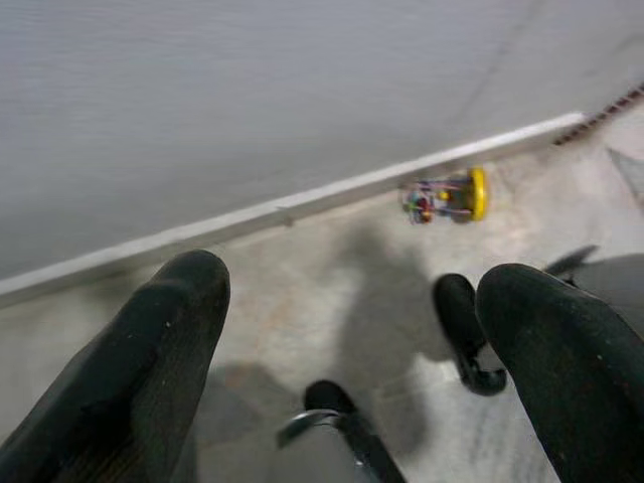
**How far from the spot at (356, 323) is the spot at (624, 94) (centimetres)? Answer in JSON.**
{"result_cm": 52}

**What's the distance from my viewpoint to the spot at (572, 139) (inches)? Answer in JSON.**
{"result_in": 29}

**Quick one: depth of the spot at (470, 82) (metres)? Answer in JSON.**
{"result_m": 0.45}

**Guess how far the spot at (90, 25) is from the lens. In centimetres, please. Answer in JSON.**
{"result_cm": 23}

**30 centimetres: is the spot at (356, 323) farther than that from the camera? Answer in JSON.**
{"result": true}

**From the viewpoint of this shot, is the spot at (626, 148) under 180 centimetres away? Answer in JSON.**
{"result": true}

